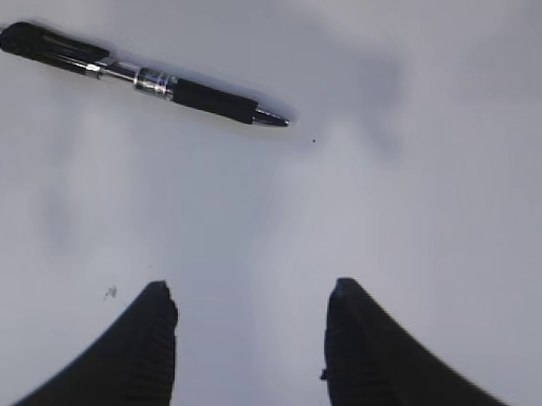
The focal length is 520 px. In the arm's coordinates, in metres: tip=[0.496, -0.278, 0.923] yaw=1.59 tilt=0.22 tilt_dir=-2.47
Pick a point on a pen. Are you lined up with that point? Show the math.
Pen: at (139, 79)
Spot straight below the gripper: (278, 171)
Gap right in the picture ~ -0.064 m
Gap up in the picture ~ 0.043 m
Picture right, in the arm's axes = (cos(yaw), sin(yaw)) = (cos(1.59), sin(1.59)) = (-0.019, 1.000)
Picture up, in the arm's axes = (-sin(yaw), cos(yaw)) = (-1.000, -0.019)
Move = gap right * picture right + gap up * picture up = -0.064 * (-0.019, 1.000) + 0.043 * (-1.000, -0.019) = (-0.042, -0.065) m
Goal = tip + move = (0.496, -0.278) + (-0.042, -0.065) = (0.454, -0.343) m
Distance to move = sqrt((-0.042)**2 + (-0.065)**2) = 0.077 m
Lined up (within 0.02 m)? 0.077 >= 0.02, so no
